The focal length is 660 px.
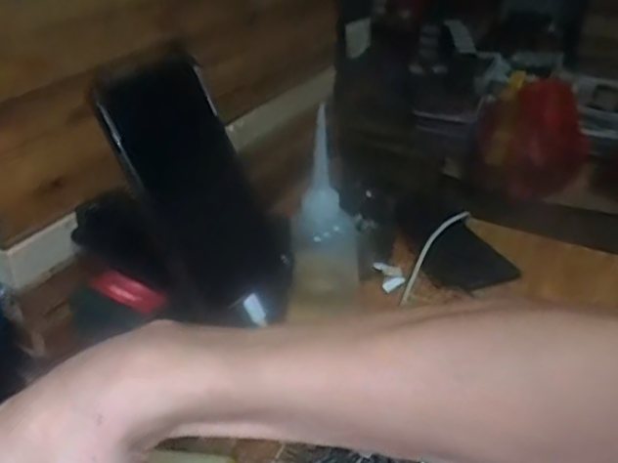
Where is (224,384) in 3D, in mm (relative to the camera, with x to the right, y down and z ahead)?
(-33, 60, 258)

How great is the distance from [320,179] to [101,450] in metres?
0.286

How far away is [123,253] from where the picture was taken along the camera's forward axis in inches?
16.62

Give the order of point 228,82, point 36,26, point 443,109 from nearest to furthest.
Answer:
point 36,26 < point 228,82 < point 443,109

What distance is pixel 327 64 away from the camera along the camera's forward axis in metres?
0.705

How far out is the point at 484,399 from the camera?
249mm

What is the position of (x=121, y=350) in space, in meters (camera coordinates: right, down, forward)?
(-0.077, 0.049, 0.273)

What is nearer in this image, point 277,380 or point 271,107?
point 277,380

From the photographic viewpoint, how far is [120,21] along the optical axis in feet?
1.420

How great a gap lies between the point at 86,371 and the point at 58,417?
2.0cm

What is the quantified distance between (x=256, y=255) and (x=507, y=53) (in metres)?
2.538

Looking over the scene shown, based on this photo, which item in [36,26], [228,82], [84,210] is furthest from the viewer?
[228,82]

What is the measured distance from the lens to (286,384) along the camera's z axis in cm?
25.7

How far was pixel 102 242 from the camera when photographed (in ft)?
1.412

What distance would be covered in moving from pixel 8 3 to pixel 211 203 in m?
0.158

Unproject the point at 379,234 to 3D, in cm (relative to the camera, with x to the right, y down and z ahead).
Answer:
(6.8, 0.3, 63.9)

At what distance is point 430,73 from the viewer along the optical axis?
209.4cm

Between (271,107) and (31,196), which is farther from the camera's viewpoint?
(271,107)

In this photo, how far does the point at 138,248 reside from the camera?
0.418 meters

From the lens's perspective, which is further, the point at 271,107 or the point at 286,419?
the point at 271,107

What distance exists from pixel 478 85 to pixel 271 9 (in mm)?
1589

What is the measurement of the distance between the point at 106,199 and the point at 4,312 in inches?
3.82

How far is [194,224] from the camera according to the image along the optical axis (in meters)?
0.383
